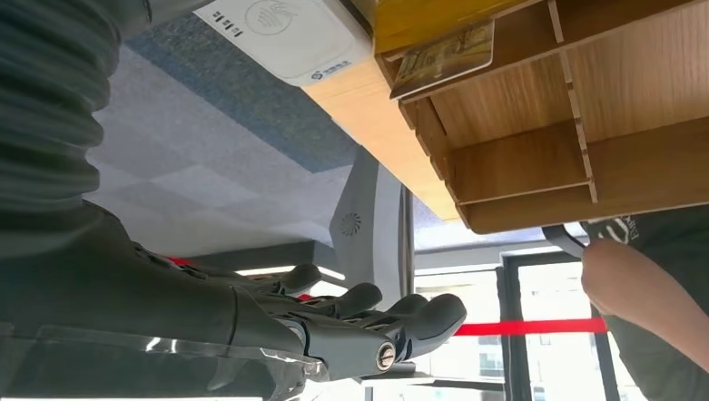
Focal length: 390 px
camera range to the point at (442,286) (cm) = 412
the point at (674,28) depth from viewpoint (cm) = 24
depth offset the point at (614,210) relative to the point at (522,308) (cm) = -325
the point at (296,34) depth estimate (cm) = 29
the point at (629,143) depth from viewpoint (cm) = 29
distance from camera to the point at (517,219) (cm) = 32
